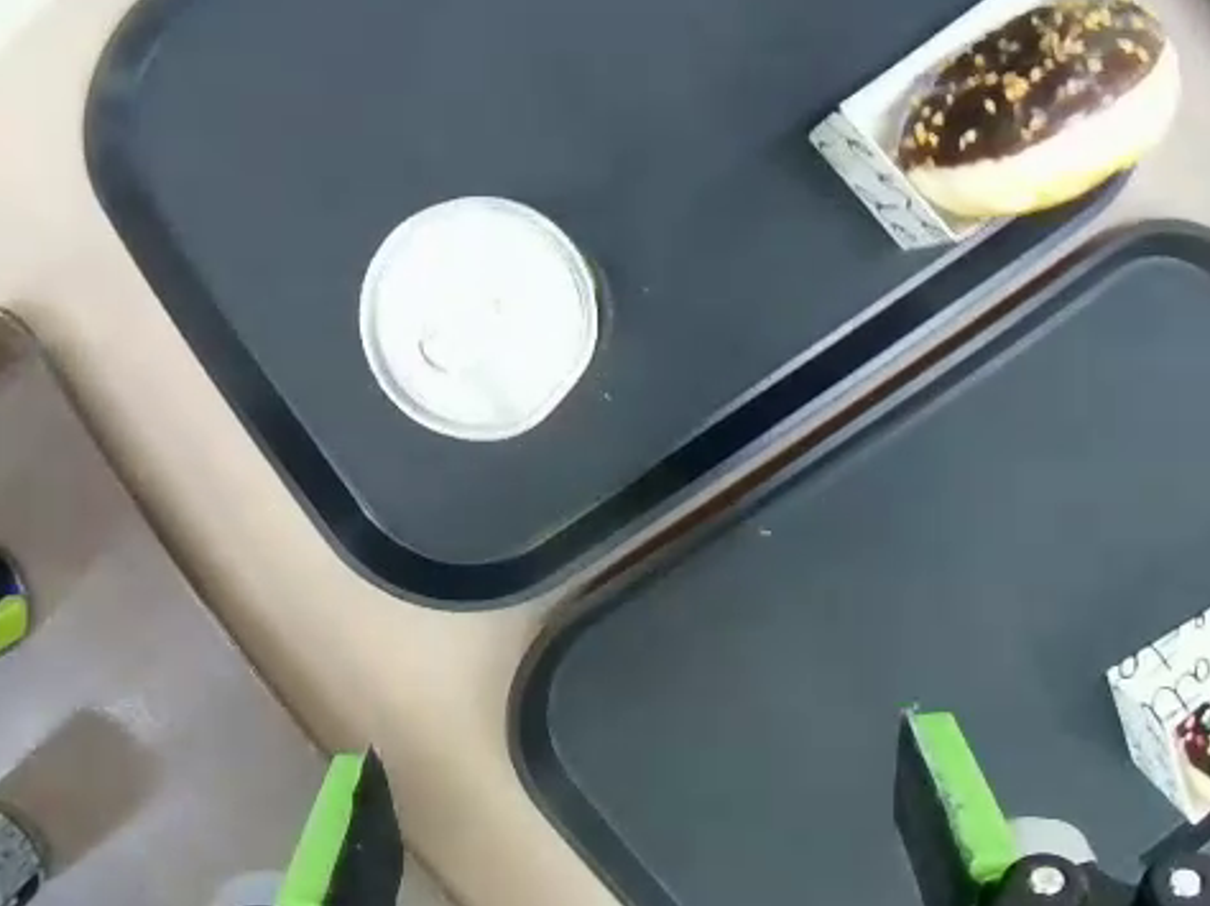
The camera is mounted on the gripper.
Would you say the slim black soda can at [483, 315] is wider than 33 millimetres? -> yes
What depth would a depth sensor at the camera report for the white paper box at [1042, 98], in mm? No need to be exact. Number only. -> 206
